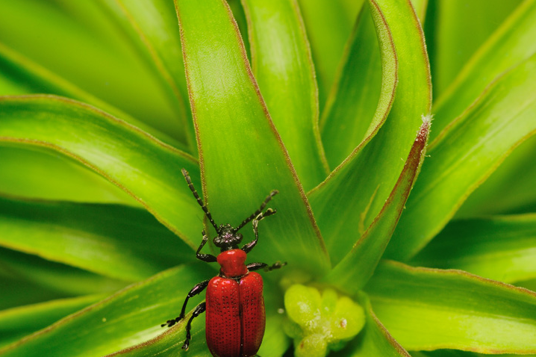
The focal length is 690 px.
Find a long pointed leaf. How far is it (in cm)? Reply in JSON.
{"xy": [381, 224], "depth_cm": 3.8}
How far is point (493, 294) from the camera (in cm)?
4.0
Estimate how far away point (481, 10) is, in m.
0.055
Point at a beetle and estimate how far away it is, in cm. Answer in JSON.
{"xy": [230, 291], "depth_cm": 4.5}
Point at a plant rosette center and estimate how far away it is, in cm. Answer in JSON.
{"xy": [320, 321], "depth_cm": 4.1}
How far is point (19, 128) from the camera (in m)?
0.043
